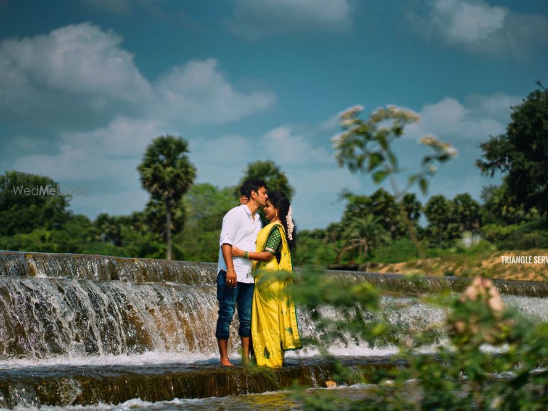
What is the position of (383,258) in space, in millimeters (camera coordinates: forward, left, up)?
(36861, -5549, -2697)

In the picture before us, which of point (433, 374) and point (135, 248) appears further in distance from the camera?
point (135, 248)

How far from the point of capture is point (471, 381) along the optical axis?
199cm

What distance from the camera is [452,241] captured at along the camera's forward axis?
2.27 m

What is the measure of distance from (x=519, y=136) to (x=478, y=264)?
31019mm

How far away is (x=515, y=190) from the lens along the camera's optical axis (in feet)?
108

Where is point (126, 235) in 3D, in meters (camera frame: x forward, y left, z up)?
(58.18, 11.84, -2.43)

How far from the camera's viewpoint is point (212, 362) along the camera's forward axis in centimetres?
719

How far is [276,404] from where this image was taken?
16.3 feet

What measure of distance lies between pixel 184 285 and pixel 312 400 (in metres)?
8.49

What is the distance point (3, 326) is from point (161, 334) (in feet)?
6.31

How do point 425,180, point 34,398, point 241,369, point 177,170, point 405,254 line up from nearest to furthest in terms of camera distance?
point 425,180
point 34,398
point 241,369
point 405,254
point 177,170

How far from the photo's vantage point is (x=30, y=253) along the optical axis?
36.8 ft

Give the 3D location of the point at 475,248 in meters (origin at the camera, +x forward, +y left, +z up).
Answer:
(2.13, -0.59, -0.13)

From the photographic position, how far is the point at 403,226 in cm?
6597

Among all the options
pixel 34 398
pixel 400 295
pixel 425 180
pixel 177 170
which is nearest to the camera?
pixel 425 180

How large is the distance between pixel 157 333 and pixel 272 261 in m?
3.56

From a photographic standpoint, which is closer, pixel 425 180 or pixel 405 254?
pixel 425 180

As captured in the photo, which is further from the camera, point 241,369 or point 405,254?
point 405,254

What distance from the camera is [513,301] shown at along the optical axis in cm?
1487

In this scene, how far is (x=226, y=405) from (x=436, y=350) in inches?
112

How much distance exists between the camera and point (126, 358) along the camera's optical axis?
8346mm

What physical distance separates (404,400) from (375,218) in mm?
59784
